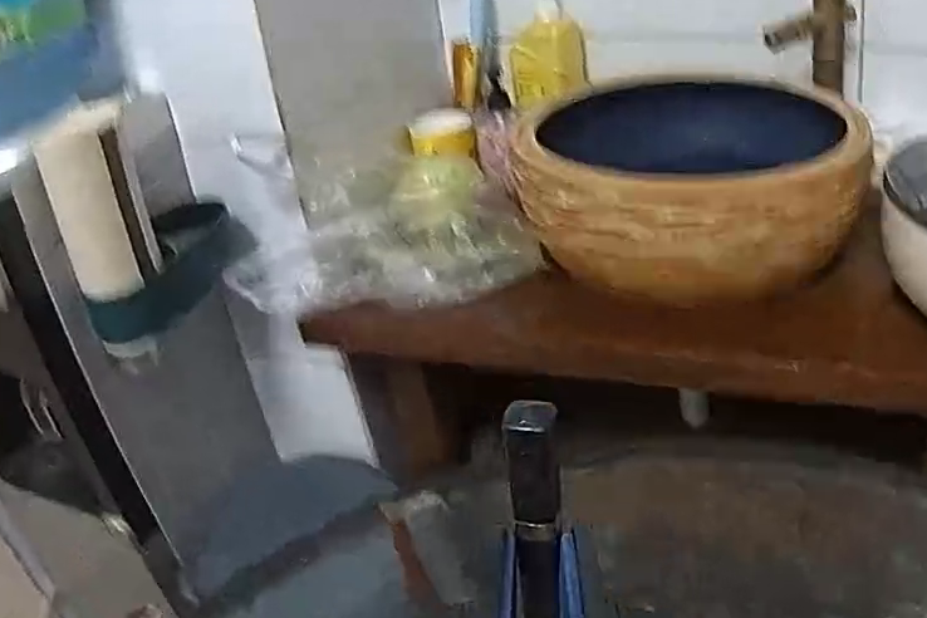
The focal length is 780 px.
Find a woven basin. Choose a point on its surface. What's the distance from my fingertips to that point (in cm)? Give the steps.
Where the fingertips would meet: at (537, 562), depth ≈ 12.9 cm
Woven basin: at (656, 186), depth ≈ 65.8 cm
Ahead = object depth − fingertip depth = 65.8 − 12.9 = 52.9 cm
Right of the fingertips ≈ 10.8 cm
Down from the fingertips ≈ -17.8 cm
Straight-line distance = √(ahead² + right² + down²) = √(52.9² + 10.8² + (-17.8)²) = 56.8 cm
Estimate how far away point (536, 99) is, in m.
1.00
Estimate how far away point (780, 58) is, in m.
0.95
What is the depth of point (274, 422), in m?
1.07
